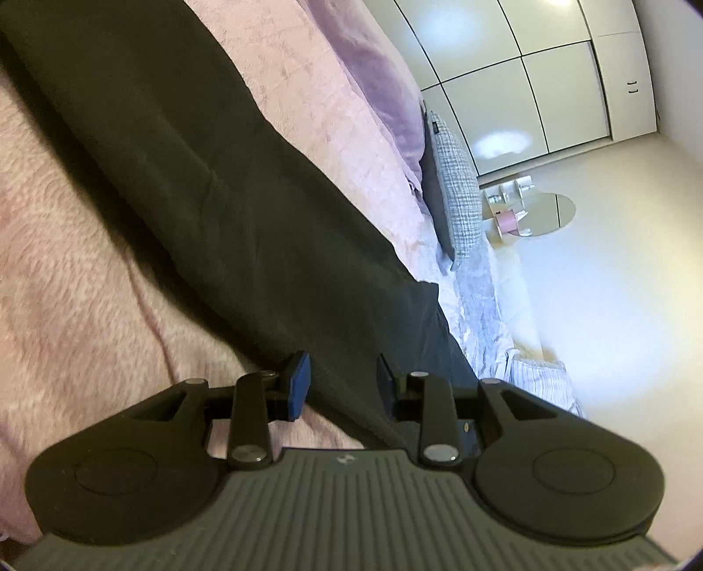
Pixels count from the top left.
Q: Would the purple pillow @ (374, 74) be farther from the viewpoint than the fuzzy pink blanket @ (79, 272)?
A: Yes.
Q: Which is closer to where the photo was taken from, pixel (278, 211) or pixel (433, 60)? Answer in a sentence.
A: Checking pixel (278, 211) against pixel (433, 60), the one with less depth is pixel (278, 211).
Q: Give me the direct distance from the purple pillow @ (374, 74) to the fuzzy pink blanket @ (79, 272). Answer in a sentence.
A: A string stretched from the purple pillow @ (374, 74) to the fuzzy pink blanket @ (79, 272) would measure 69.2 centimeters.
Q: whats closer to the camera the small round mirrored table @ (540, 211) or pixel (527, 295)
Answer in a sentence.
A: For the small round mirrored table @ (540, 211) versus pixel (527, 295), closer to the camera is pixel (527, 295).
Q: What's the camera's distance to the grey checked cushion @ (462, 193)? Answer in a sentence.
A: By my estimate, the grey checked cushion @ (462, 193) is 75.9 centimeters from the camera.
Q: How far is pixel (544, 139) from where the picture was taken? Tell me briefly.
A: Measured from the camera, pixel (544, 139) is 205.4 centimeters away.
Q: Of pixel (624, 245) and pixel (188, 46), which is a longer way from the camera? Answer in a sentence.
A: Between pixel (624, 245) and pixel (188, 46), the greater distance from the camera belongs to pixel (624, 245).
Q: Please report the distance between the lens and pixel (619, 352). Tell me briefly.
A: From the lens, pixel (619, 352) is about 109.7 centimeters away.
